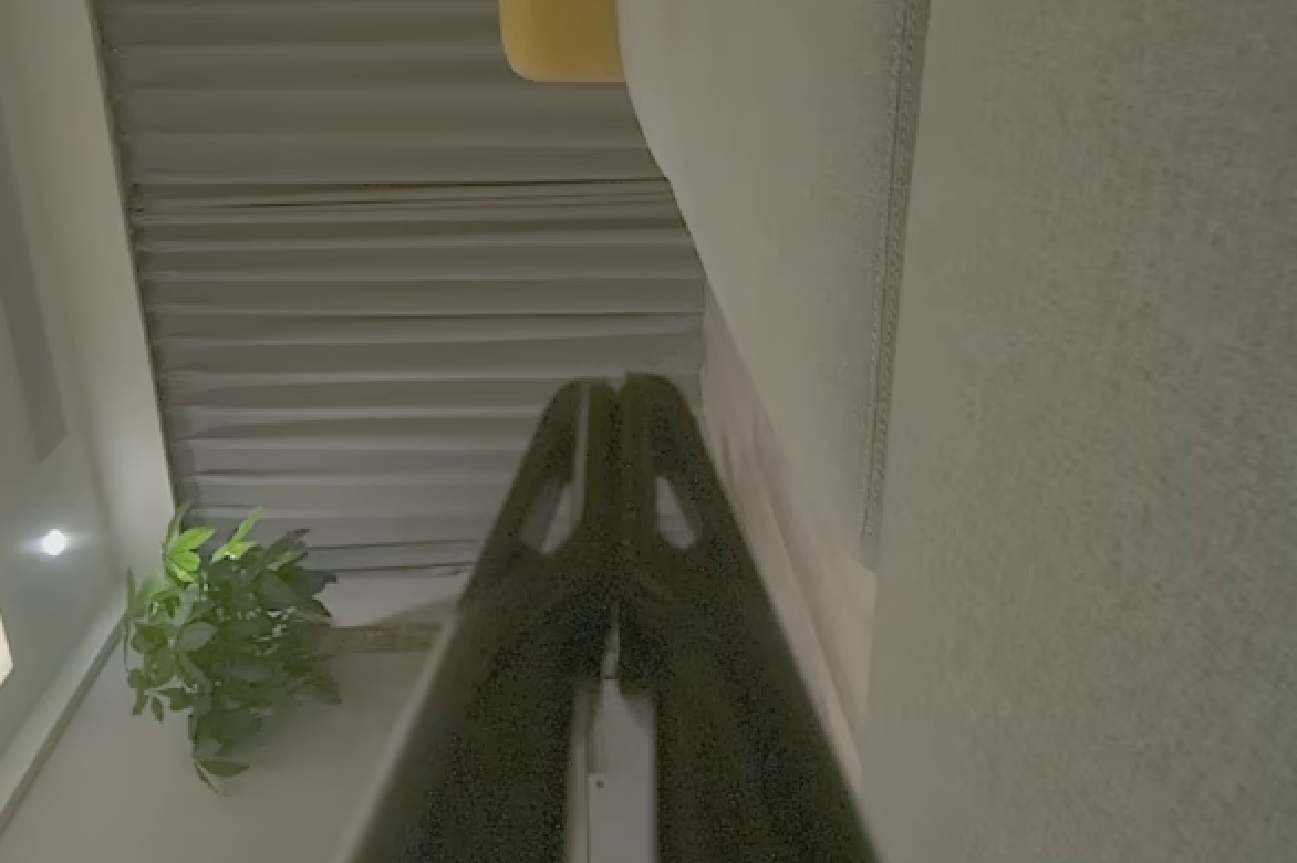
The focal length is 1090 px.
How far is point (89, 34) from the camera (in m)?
3.593
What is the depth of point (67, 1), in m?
3.557
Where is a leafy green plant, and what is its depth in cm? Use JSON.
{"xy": [226, 638], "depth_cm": 343.1}
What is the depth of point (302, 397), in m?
4.114
